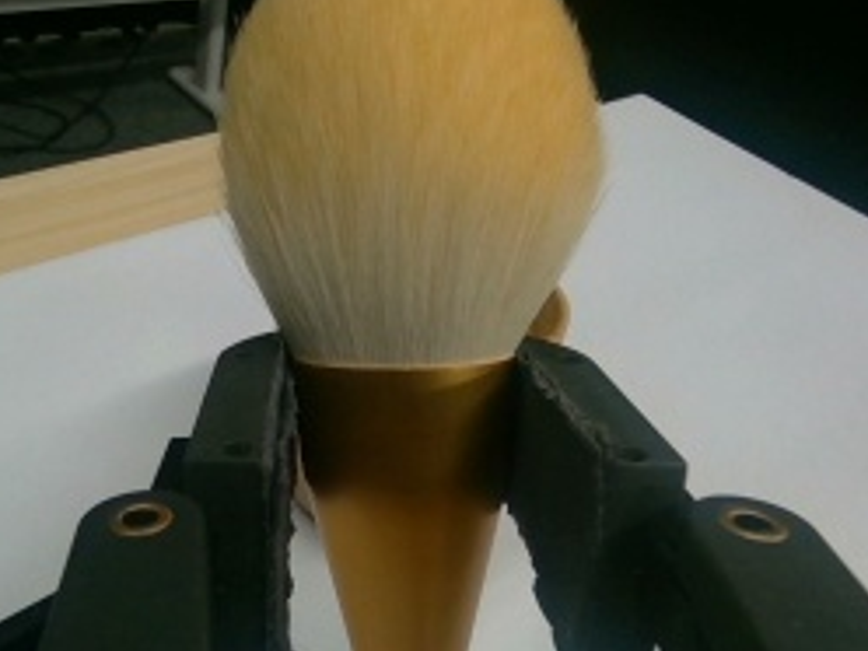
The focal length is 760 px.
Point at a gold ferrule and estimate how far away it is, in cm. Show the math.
Pixel: (400, 428)
Edges: (320, 523), (495, 523)
Span in pixels = 495 − 320 = 175 px
Real span ≈ 2.1 cm
Distance from the camera = focal length × real span ÷ span in pixels = 760 × 2.1 ÷ 175 = 9.1 cm
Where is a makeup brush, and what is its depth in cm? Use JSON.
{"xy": [411, 120], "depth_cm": 7.5}
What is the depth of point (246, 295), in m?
0.327
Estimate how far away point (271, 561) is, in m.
0.072
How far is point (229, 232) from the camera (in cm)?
35.9
